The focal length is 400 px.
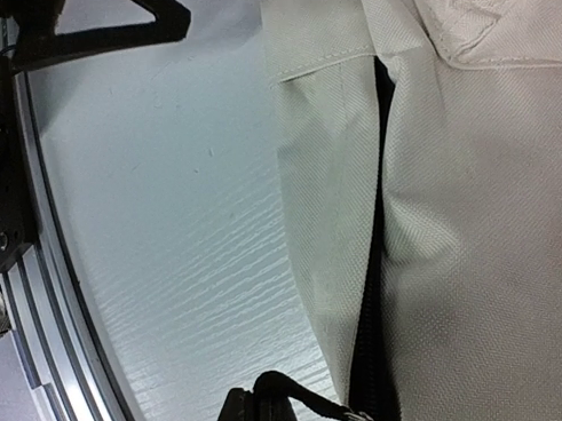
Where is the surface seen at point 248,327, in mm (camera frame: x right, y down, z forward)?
(-15, 57, 185)

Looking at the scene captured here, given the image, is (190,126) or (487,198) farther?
(190,126)

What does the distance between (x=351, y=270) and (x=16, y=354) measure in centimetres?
27.0

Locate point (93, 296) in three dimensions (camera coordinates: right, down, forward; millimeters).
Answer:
(-121, 57, 232)

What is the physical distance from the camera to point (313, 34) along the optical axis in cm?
15.9

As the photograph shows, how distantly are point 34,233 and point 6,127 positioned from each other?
9.7 cm

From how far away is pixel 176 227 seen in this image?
0.677ft

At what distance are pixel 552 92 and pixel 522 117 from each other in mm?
17

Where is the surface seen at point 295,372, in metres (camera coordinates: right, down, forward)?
(0.007, 0.075, 0.173)

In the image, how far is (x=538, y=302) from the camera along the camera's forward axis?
11.1 cm

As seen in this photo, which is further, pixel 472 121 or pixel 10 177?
pixel 10 177

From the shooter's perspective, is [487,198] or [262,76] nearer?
[487,198]

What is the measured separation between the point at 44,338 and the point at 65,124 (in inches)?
6.22

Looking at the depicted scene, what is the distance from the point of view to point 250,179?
19.0 centimetres

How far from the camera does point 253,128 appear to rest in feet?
0.628

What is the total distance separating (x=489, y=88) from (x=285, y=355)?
0.470ft

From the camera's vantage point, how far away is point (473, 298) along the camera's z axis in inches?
4.66

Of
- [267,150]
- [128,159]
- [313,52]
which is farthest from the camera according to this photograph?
[128,159]

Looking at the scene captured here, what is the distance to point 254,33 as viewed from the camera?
0.640 feet

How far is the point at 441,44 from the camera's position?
0.437ft

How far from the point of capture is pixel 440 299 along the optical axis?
12.2cm

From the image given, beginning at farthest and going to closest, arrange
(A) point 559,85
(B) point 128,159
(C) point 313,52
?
1. (B) point 128,159
2. (C) point 313,52
3. (A) point 559,85

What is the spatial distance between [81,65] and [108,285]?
0.540ft
